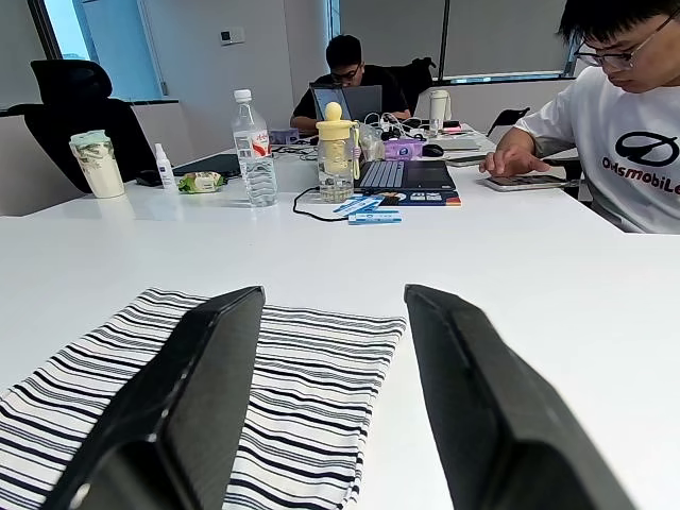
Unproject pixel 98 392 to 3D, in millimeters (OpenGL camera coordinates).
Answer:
(-206, -102, -278)

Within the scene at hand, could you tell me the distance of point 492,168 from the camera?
0.810 meters

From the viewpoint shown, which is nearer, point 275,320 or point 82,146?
point 275,320

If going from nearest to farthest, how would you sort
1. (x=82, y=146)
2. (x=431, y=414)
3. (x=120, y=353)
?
(x=431, y=414)
(x=120, y=353)
(x=82, y=146)

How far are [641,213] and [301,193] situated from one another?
758 mm

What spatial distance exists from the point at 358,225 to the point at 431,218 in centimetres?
14.1

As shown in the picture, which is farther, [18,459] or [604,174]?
[604,174]

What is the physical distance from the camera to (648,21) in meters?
0.490

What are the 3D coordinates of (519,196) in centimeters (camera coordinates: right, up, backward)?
(40.0, 17.2, -71.2)

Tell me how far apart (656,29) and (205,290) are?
81.1 centimetres

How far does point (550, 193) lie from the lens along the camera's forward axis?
715 mm

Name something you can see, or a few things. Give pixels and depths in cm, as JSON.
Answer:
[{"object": "laptop", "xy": [409, 175], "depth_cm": 86.7}]

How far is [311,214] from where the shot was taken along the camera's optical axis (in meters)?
0.662

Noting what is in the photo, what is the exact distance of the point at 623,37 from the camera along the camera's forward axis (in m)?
0.510

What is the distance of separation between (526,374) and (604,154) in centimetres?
93.4

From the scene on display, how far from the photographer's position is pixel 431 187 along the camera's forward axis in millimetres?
768

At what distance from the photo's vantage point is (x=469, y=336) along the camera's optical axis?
6.5 centimetres

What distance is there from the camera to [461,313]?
7.1 cm
